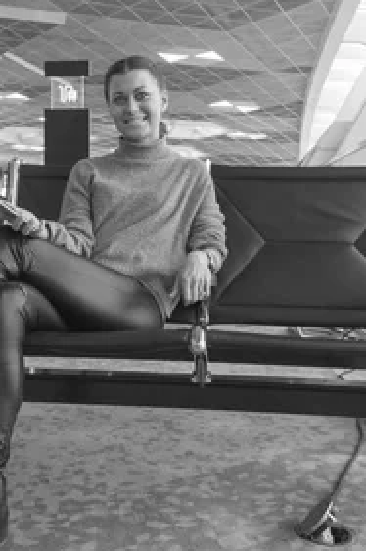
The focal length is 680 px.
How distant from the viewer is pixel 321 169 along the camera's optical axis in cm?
280

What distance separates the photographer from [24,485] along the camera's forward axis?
2.12m

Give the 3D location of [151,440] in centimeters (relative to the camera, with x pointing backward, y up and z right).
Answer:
(-266, -64, -13)

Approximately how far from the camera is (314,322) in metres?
2.55

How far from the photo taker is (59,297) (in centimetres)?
195

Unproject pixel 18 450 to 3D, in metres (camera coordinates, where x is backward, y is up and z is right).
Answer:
(-2.46, -0.64, -0.61)

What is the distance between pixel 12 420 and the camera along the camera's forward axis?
1.71 metres

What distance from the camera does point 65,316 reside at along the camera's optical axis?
201 cm

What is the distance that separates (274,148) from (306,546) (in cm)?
3686

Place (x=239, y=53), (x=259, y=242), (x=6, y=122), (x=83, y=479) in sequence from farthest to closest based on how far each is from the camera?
(x=6, y=122) > (x=239, y=53) > (x=259, y=242) > (x=83, y=479)

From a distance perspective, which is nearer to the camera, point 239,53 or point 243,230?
point 243,230

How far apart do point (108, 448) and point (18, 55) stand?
64.4 ft

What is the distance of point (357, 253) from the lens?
2.66 meters

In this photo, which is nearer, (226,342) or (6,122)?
(226,342)

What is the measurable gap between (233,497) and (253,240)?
3.34 feet

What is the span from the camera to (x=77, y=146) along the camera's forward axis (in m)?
6.66

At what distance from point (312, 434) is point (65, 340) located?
52.1 inches

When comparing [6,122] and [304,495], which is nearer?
[304,495]

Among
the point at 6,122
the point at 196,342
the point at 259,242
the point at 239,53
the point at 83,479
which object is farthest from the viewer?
the point at 6,122

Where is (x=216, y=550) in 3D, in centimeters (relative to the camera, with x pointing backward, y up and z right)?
(-176, -69, 8)

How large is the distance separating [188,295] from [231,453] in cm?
72

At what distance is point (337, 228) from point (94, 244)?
0.98 meters

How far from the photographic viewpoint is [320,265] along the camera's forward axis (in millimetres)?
2666
